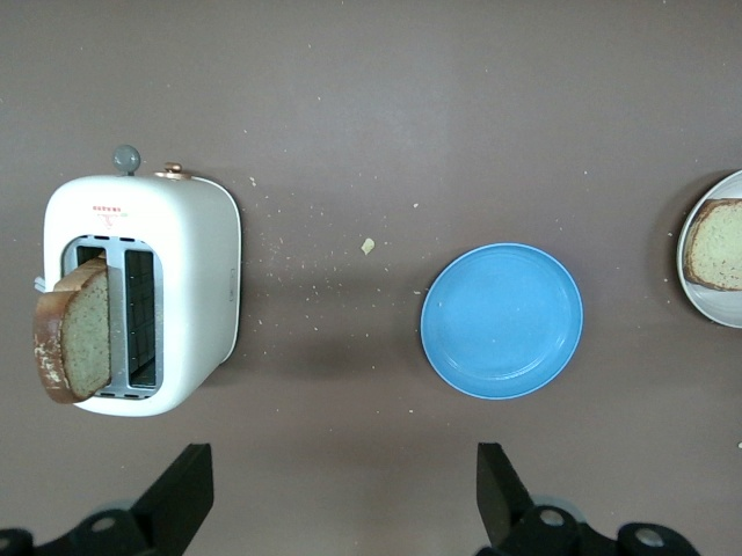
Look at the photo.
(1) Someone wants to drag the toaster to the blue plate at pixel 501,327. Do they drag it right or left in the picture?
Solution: right
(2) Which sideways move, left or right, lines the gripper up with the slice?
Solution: left
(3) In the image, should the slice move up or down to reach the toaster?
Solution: up
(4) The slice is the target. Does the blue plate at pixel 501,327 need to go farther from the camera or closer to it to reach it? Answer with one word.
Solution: closer
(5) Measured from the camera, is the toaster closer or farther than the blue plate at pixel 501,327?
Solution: closer
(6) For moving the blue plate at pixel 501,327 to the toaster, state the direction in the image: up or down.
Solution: up
